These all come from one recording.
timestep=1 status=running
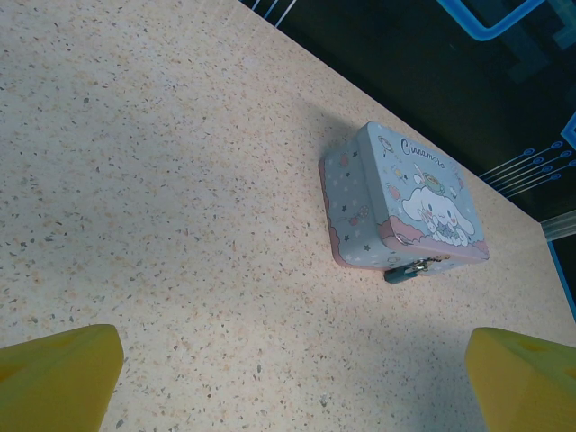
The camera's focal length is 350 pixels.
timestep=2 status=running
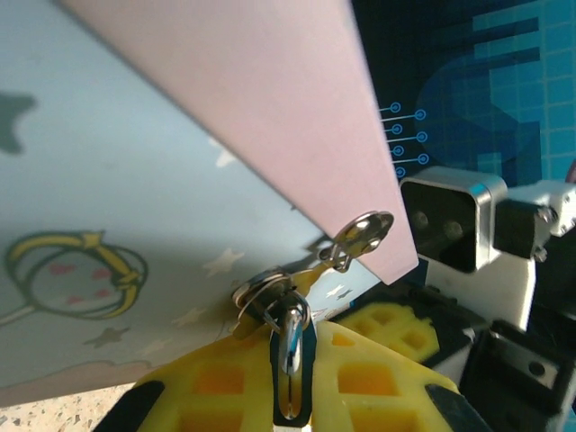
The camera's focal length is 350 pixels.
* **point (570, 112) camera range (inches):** 19.9
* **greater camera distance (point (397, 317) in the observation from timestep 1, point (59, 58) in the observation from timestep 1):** point (397, 317) in the observation from timestep 1
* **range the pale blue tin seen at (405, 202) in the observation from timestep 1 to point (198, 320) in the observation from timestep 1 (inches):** 8.1
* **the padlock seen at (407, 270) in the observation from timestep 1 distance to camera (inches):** 14.2
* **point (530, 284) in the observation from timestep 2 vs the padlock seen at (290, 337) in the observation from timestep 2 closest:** padlock seen at (290, 337) in the observation from timestep 2
